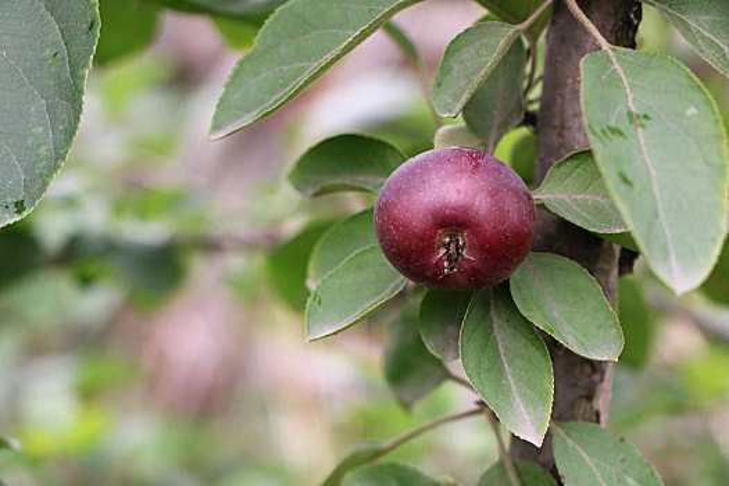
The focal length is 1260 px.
Taking its longest dimension, the green leaf at (507, 364) measures about 5.4 centimeters.
The green leaf at (507, 364) measures 2.7 centimeters across.
Measured across, the apple at (454, 220) comes to 5.1 centimeters.
In camera coordinates, the apple at (454, 220) has a depth of 40.0 centimeters.
Between the green leaf at (507, 364) and the apple at (454, 220), the distance is 5.1 centimeters.
